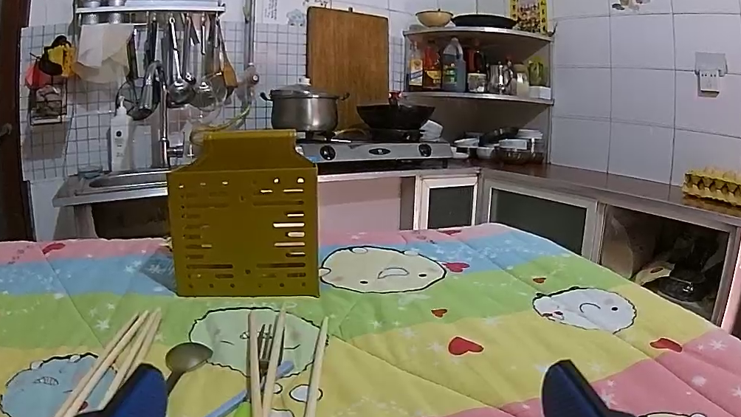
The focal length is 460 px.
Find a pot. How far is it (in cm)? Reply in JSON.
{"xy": [303, 107], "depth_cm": 153.4}
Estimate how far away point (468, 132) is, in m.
2.37
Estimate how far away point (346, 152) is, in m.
1.52
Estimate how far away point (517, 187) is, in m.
1.62
